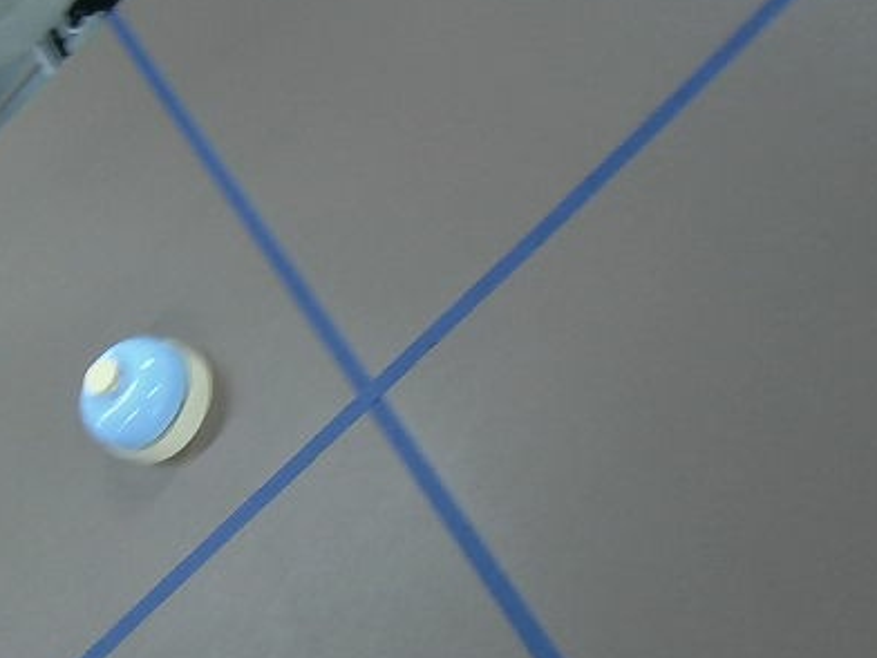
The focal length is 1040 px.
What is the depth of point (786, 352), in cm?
41.7
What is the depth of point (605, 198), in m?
0.50
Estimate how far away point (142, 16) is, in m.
0.80
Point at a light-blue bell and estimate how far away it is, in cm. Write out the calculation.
Position in the image: (146, 392)
Endpoints: (110, 448), (180, 344)
Span in pixels = √((180 - 110)² + (448 - 344)²) = 125 px
Actual span ≈ 6.5 cm
Depth = focal length · actual span / span in pixels = 1040 · 6.5 / 125 = 54.1 cm
